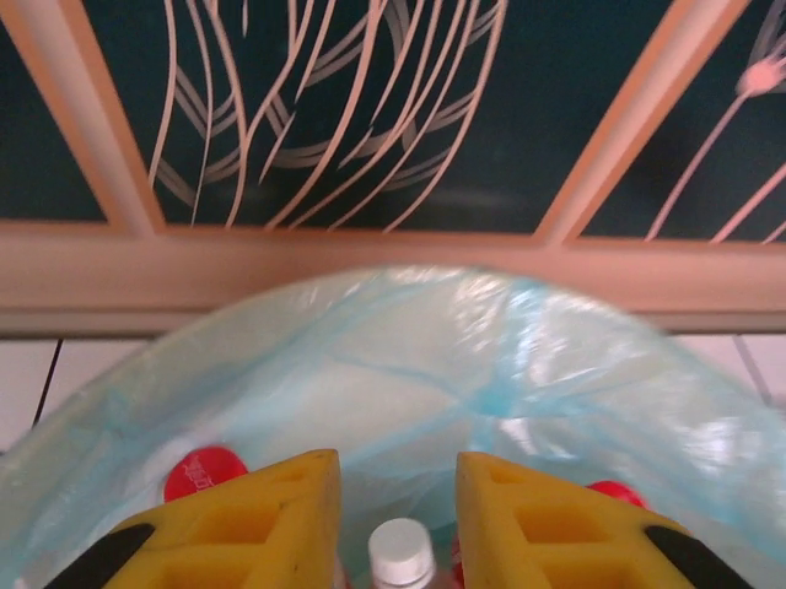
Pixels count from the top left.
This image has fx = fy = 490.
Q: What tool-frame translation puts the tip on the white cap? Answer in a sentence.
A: The TCP reaches the white cap after a tool-frame translation of 0.4 cm to the right, 13.6 cm down and 8.2 cm forward.
